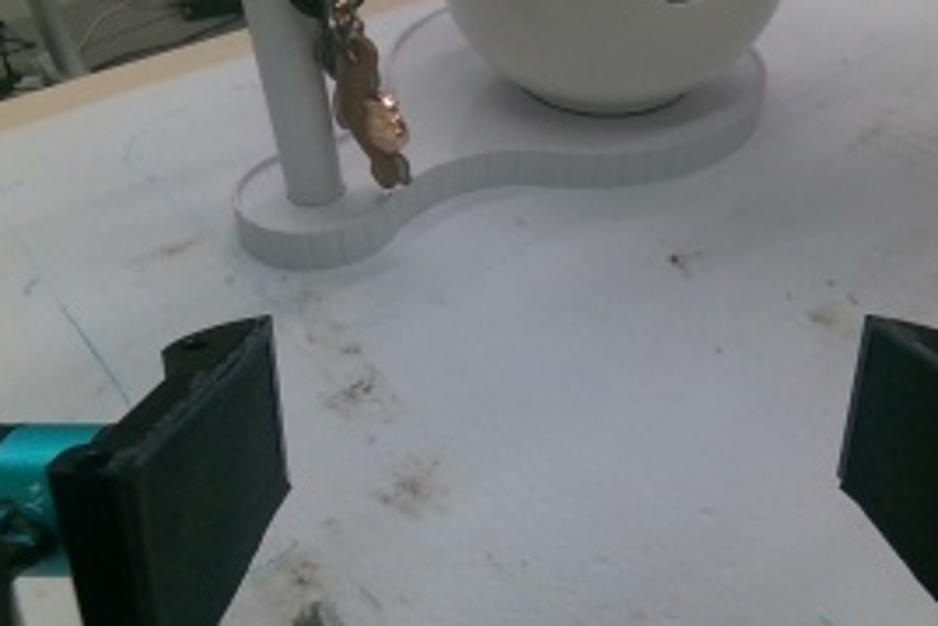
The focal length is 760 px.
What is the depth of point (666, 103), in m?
0.30
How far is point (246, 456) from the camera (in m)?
0.09
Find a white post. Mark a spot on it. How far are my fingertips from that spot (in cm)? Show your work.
Where the fingertips would meet: at (562, 403), depth: about 11.4 cm
White post: at (281, 29), depth: about 22.6 cm
Ahead = object depth - fingertip depth = 22.6 - 11.4 = 11.2 cm
Right of the fingertips: about -7.4 cm
Down from the fingertips: about -10.4 cm
Distance = sqrt(ahead^2 + right^2 + down^2) = sqrt(11.2^2 + (-7.4)^2 + (-10.4)^2) = 17.0 cm
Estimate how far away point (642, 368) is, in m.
0.23
